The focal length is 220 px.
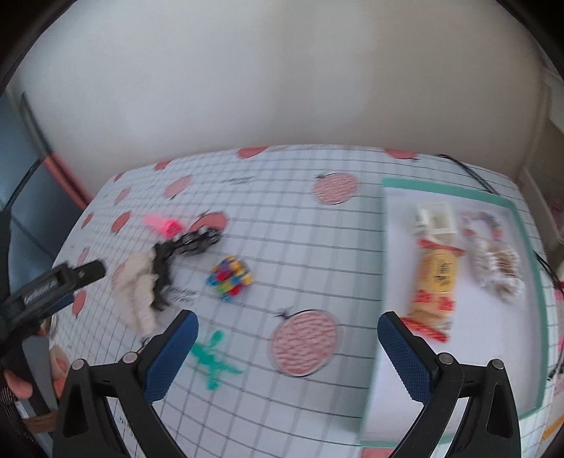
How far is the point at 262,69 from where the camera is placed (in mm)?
309

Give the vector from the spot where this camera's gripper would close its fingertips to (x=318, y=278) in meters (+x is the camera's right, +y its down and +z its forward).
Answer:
(0.033, -0.004, 0.087)

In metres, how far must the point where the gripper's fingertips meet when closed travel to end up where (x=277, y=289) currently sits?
0.091

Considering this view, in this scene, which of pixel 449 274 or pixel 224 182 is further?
pixel 224 182

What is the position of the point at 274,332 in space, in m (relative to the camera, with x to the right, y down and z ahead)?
(-0.010, 0.081, 0.194)

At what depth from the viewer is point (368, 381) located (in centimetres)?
14.9

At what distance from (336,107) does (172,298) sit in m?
0.421

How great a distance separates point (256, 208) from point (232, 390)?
0.747 feet

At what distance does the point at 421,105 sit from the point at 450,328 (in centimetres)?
37.2

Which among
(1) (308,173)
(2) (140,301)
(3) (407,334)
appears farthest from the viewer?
(1) (308,173)

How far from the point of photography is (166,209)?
354 mm

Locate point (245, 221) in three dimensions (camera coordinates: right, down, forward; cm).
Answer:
(-5.3, -3.3, 28.5)

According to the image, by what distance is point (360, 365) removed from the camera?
0.523 feet

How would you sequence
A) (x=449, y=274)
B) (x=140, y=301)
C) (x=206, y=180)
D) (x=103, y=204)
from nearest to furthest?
(x=449, y=274) < (x=140, y=301) < (x=206, y=180) < (x=103, y=204)

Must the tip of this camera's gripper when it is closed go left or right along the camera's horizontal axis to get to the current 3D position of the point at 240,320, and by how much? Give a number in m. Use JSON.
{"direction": "left", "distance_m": 0.046}

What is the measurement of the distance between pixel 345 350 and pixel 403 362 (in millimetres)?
107

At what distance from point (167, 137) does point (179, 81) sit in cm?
18.3

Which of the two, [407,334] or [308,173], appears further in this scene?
[308,173]

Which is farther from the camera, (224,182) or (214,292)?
(224,182)

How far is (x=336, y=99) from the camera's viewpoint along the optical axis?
33.2cm

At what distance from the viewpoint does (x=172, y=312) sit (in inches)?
8.98

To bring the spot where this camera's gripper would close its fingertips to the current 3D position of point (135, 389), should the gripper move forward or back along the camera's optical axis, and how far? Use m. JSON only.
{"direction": "back", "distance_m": 0.084}

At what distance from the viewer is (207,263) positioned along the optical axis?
25.8 cm

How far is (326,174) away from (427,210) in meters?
0.157

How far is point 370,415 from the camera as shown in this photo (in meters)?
0.129

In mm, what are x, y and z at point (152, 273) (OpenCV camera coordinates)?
(-166, 34, 236)

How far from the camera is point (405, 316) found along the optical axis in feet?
0.546
